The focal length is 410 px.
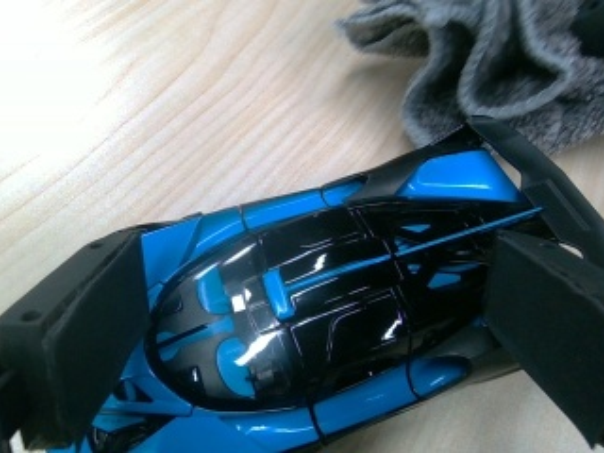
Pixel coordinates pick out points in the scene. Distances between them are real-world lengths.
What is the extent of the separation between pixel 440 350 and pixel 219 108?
11.9 centimetres

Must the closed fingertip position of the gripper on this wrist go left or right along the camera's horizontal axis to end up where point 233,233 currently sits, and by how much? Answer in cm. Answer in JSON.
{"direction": "left", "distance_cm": 2.0}

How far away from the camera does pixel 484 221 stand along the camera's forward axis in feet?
0.35

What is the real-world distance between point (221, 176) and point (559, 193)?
10.4 centimetres

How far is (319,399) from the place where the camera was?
9.0cm

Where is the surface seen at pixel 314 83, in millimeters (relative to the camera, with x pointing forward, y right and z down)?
(175, 5, -61)

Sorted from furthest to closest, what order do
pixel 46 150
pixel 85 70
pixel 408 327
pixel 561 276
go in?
pixel 85 70
pixel 46 150
pixel 408 327
pixel 561 276

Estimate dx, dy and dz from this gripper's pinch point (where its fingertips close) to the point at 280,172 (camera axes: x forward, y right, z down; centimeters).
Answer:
(3.6, -1.0, -2.7)

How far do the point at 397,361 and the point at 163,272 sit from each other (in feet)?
0.19

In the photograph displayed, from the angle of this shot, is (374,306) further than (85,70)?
No

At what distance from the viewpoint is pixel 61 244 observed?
0.13 metres

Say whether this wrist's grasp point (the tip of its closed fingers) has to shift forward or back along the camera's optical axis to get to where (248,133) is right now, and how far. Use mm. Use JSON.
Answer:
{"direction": "forward", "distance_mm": 43}

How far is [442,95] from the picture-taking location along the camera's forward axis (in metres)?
0.16

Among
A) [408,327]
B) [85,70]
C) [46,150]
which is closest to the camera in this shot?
[408,327]

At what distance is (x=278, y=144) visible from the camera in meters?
0.16

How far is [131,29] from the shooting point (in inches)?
7.05

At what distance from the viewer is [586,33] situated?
14.6cm

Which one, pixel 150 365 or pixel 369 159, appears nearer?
pixel 150 365

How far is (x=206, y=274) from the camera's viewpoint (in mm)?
99

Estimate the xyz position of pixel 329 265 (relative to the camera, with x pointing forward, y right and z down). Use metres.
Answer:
(0.096, 0.006, 0.009)

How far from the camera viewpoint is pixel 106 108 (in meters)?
0.15

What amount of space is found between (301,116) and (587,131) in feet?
0.34

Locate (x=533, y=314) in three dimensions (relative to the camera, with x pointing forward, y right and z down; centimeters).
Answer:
(7.7, 4.2, 1.6)

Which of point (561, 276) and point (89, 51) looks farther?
point (89, 51)

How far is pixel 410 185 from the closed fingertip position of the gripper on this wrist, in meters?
0.03

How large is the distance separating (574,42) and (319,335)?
0.14 m

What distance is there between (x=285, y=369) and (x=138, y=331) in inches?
1.26
